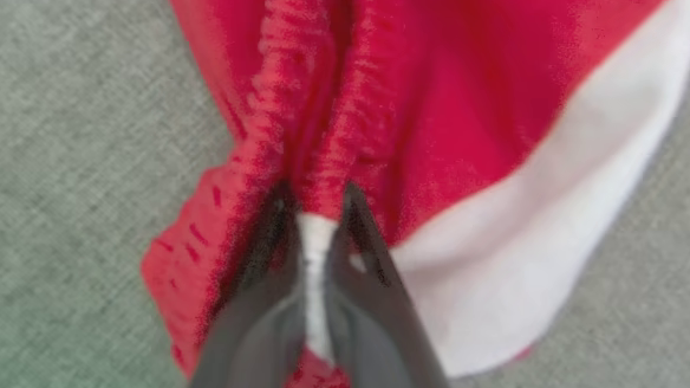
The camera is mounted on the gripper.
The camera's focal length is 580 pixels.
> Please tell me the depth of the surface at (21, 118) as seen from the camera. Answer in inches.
~3.3 inches.
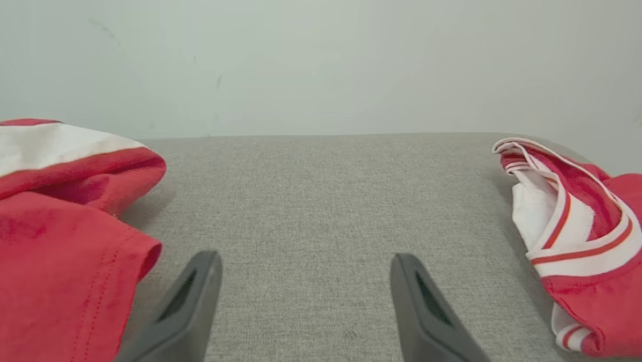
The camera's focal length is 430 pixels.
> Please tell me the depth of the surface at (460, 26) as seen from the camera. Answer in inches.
~25.2 inches.
